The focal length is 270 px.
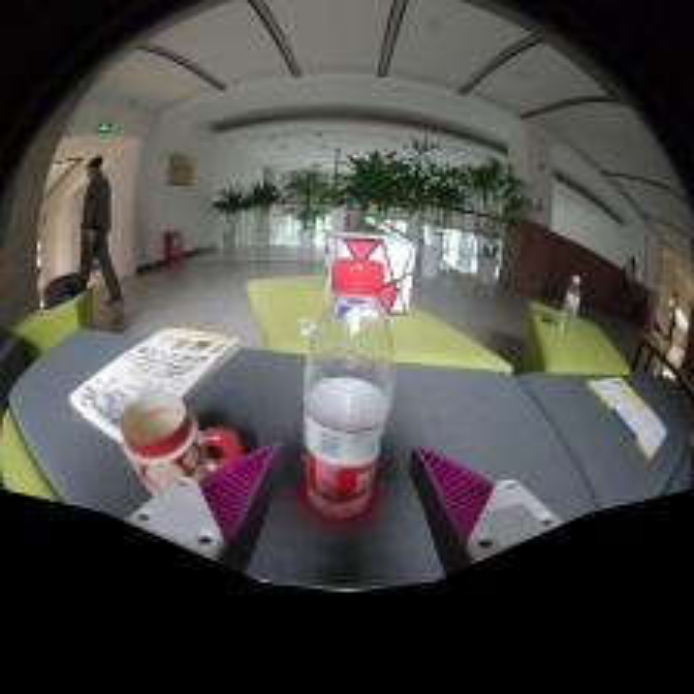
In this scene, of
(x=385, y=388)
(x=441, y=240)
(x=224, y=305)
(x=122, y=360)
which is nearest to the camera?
(x=385, y=388)

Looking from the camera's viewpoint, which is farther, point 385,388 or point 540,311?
point 540,311

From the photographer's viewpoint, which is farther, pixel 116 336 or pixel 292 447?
pixel 116 336

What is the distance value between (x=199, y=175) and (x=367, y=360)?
20.784ft

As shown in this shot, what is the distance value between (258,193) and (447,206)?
3982 mm

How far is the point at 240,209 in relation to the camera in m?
5.151

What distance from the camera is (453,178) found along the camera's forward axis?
295.5cm

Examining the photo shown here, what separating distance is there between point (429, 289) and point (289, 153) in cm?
612.2

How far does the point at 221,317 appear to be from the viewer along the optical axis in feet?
6.087

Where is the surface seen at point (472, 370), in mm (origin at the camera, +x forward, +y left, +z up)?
(522, -260, -50)

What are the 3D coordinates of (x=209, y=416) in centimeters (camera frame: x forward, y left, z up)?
(34.2, 19.7, -10.1)

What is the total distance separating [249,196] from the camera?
5.112 m

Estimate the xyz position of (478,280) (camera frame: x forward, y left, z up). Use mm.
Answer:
(3792, -2042, 1023)

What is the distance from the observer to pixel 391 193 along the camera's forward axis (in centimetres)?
300.8

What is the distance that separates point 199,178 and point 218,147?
110.2cm

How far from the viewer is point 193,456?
213 mm

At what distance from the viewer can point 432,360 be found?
0.554 metres

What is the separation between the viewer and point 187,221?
173.50 inches

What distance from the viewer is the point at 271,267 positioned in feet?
12.059

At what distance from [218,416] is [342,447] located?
0.246 m

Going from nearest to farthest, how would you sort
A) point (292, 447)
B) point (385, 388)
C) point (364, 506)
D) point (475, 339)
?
1. point (385, 388)
2. point (364, 506)
3. point (292, 447)
4. point (475, 339)

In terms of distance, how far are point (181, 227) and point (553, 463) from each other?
19.564 feet

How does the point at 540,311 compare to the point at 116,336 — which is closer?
the point at 116,336
